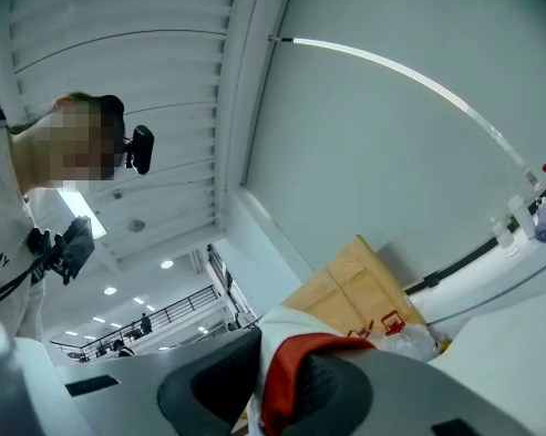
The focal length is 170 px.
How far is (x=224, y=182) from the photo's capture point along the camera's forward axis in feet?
7.86

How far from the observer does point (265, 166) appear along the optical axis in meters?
1.95

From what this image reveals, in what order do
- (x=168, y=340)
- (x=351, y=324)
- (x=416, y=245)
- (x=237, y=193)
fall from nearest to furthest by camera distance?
(x=416, y=245)
(x=351, y=324)
(x=237, y=193)
(x=168, y=340)

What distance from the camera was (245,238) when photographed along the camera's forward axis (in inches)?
98.46

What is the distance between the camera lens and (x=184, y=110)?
5.209ft

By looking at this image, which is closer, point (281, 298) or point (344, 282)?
point (344, 282)

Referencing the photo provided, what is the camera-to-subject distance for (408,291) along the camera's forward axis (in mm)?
1031

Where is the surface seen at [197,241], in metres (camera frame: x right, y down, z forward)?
(-1.406, 0.417, 2.905)

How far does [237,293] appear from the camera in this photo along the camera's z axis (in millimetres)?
5426

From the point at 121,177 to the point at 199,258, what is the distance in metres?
6.06

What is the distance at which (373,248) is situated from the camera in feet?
3.74

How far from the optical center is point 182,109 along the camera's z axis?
1.56 meters

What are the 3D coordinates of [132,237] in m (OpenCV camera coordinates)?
(-2.208, 0.226, 2.124)

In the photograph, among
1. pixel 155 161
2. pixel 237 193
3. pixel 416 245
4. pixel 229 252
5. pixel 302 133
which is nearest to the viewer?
pixel 416 245

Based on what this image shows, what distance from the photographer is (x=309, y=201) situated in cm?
156.5

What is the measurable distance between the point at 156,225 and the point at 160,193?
61.7 cm

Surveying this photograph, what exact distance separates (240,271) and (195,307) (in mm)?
5341

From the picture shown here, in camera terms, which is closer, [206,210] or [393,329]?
[393,329]

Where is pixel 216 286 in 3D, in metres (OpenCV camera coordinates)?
(-2.571, 3.036, 6.836)

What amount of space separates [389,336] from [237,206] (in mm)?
2230

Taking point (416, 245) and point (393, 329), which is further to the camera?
point (416, 245)

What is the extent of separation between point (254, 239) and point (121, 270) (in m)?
2.34

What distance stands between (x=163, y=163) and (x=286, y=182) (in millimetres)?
1521
